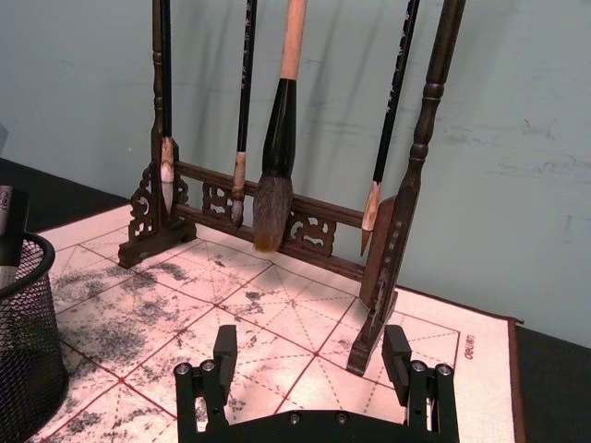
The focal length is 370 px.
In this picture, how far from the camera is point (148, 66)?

Roughly 18.8 inches.

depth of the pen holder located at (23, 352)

Depth: 7.4 inches.

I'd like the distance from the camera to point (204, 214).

Around 14.5 inches.

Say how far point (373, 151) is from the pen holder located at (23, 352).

Around 12.9 inches, point to point.

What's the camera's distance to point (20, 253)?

Around 8.7 inches.

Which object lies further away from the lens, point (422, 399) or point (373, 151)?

My answer is point (373, 151).

